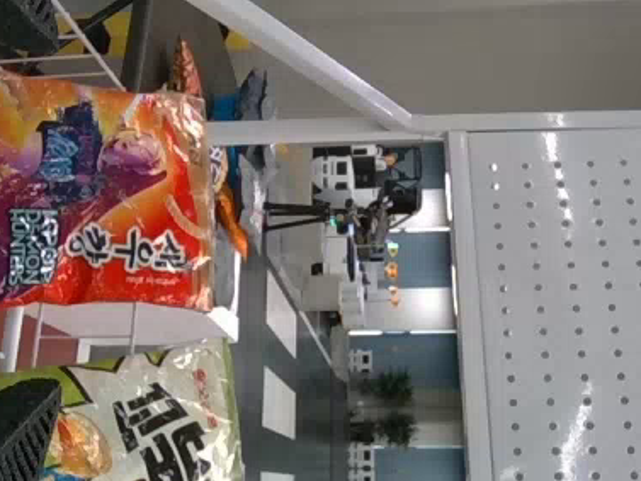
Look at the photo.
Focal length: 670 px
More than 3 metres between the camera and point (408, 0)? no
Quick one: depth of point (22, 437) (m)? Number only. 0.125
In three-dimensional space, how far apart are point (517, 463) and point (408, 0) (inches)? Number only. 71.0
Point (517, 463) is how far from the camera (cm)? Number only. 45.8
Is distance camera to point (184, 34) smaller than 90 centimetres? no
